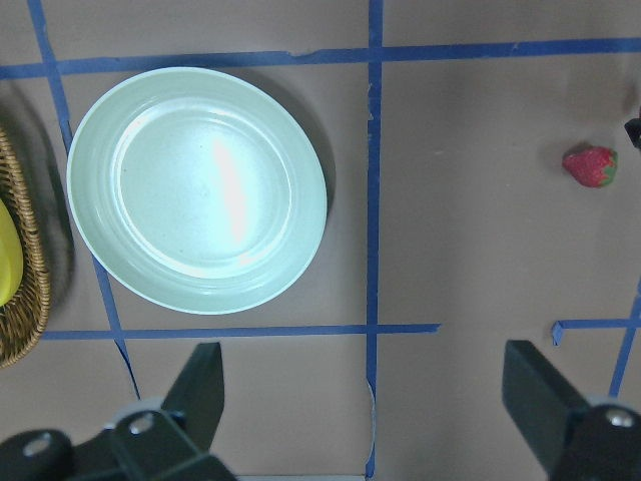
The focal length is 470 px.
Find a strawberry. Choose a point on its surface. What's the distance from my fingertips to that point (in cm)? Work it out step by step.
Where the fingertips would meet: pixel (362, 352), depth ~ 15.9 cm
Strawberry: pixel (591, 165), depth ~ 34.0 cm
Forward = object depth - fingertip depth = 34.0 - 15.9 = 18.1 cm
Right of the fingertips ~ 18.0 cm
Down from the fingertips ~ -9.2 cm
Straight-line distance = sqrt(forward**2 + right**2 + down**2) = sqrt(18.1**2 + 18.0**2 + (-9.2)**2) = 27.1 cm
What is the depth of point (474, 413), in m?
0.47
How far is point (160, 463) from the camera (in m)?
0.08
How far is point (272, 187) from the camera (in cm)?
37.0
